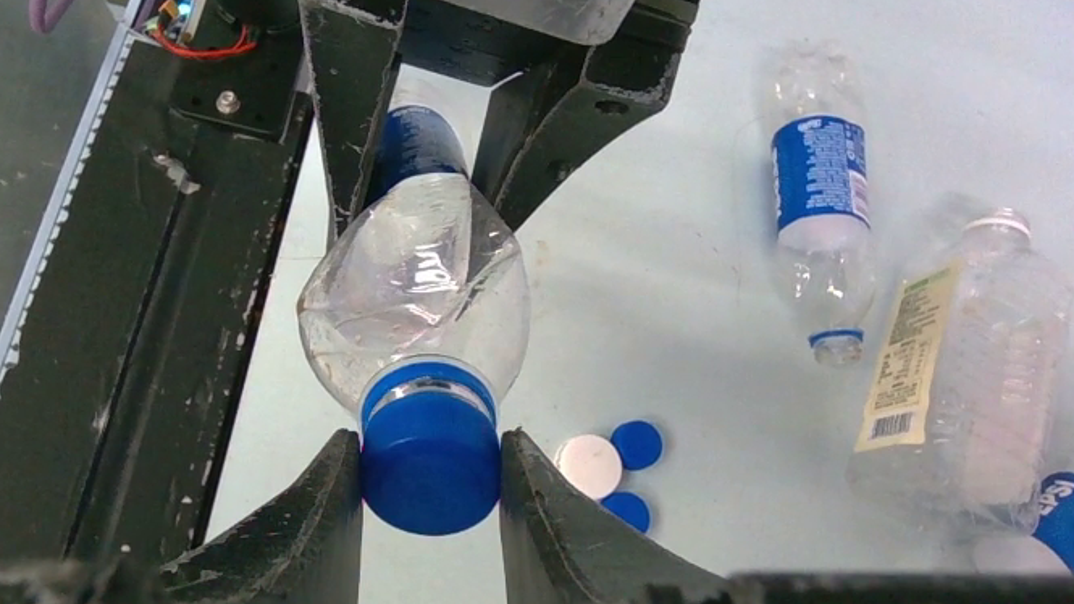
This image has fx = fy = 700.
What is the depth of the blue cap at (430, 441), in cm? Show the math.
Real size ~ 3.7 cm
Edges: (430, 360), (430, 535)
Size in the image = 535 - 360 = 175 px
Distance = focal length * real size / size in the image = 700 * 3.7 / 175 = 14.8 cm
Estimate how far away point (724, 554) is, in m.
0.428
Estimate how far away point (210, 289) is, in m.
0.411
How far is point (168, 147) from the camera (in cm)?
42.8
